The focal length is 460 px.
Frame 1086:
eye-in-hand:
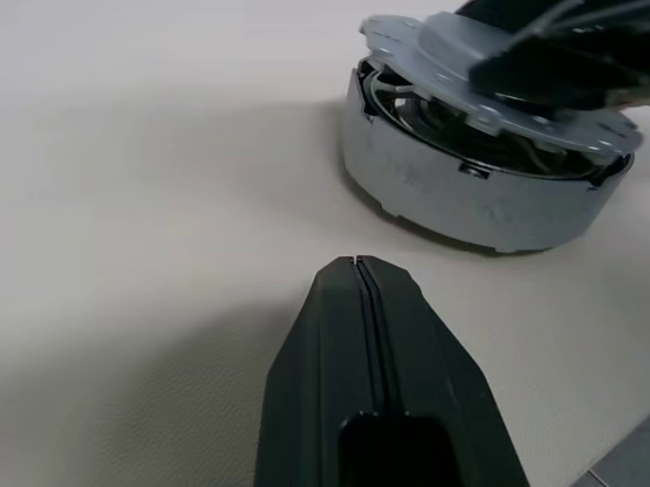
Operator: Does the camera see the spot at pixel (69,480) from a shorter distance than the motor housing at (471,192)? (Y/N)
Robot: Y
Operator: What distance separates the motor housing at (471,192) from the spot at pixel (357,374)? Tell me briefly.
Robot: approx 7.9 centimetres
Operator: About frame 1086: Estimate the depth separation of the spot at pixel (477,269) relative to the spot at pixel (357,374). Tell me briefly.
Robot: It's 7.9 centimetres farther away.
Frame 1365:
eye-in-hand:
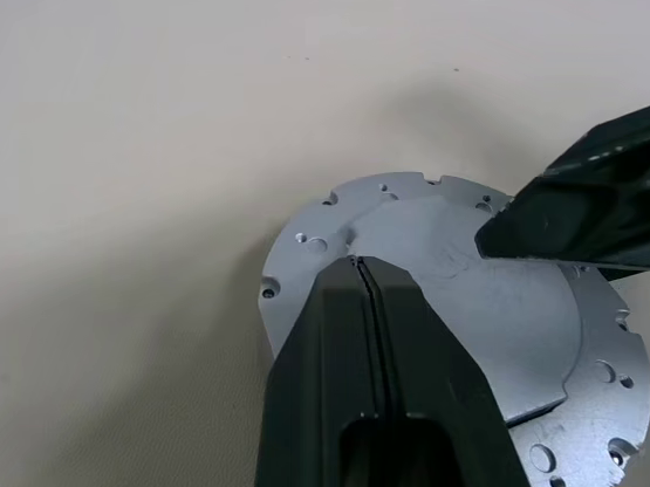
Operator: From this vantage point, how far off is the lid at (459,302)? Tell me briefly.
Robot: Depth: 11.1 centimetres.
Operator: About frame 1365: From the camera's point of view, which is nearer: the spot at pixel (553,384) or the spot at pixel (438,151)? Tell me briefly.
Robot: The spot at pixel (553,384) is in front.
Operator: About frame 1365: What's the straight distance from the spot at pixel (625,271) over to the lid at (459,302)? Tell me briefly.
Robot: Somewhere around 6.5 centimetres.
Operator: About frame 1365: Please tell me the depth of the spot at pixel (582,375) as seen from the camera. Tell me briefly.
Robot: 10.4 centimetres.
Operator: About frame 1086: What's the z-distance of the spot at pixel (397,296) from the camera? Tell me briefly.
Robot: I'd say 7.4 centimetres.
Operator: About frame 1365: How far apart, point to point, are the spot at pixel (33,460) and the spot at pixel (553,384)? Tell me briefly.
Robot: 12.3 centimetres or so.
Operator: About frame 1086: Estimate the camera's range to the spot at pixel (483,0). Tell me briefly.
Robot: 15.4 centimetres.
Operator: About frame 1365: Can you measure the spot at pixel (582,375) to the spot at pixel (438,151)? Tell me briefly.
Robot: About 11.8 centimetres.
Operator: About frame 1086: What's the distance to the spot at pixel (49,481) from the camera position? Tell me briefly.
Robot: I'd estimate 7.9 centimetres.
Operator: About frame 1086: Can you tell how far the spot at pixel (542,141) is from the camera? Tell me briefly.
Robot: Around 11.6 centimetres.
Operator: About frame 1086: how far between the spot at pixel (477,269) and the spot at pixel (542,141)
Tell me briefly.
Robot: Around 4.2 centimetres, point to point.
